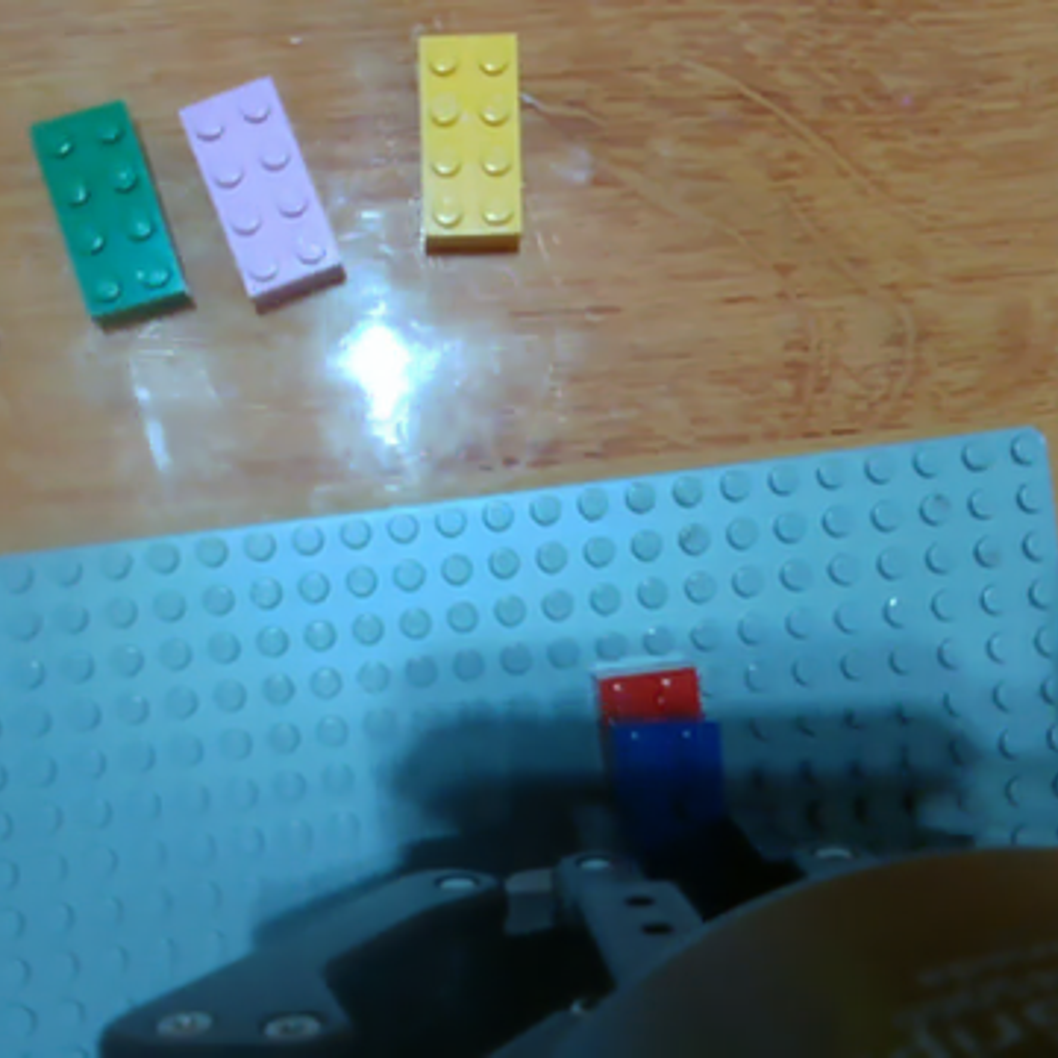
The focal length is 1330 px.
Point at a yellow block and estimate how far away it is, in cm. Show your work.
Position in the image: (468, 63)
Opposite edges: (424, 142), (518, 142)
Size in pixels = 518 - 424 = 94 px
True size ~ 1.5 cm
Depth = focal length * true size / size in pixels = 1330 * 1.5 / 94 = 21.2 cm
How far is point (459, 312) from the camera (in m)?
0.225
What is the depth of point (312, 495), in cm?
22.4
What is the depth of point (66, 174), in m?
0.215
